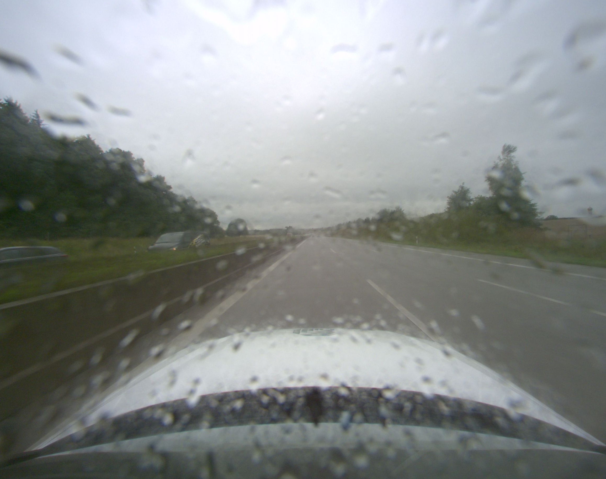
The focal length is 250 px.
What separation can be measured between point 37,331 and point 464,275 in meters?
10.3

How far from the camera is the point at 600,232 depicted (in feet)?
59.2

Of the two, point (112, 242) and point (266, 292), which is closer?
point (266, 292)

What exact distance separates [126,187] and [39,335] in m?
65.1

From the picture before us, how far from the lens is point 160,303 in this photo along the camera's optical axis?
4.67m

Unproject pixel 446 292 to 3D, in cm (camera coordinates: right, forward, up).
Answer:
(364, 638, -132)

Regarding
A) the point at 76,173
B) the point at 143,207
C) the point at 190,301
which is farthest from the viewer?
the point at 143,207

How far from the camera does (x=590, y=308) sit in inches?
190

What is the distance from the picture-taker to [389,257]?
1535 centimetres

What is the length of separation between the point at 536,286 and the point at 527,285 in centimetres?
20

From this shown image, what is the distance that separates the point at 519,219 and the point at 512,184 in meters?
4.63

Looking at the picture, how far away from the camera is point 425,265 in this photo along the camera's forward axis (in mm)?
11657

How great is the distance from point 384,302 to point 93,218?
55747 mm

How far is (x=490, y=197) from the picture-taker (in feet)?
137

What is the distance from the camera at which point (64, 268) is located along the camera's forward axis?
17.1 ft

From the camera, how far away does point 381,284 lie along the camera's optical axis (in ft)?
24.4

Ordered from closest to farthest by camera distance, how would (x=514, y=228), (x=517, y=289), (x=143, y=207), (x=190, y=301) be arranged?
1. (x=190, y=301)
2. (x=517, y=289)
3. (x=514, y=228)
4. (x=143, y=207)

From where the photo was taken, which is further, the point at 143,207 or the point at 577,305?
the point at 143,207

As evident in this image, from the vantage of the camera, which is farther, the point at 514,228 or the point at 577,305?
the point at 514,228

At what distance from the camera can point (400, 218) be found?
228 ft

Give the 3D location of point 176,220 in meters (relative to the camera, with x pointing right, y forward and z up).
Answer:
(-32.13, 66.05, 4.81)

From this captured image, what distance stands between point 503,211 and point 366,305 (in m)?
34.9

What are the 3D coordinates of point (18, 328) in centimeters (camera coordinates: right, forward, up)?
(-269, 252, -83)
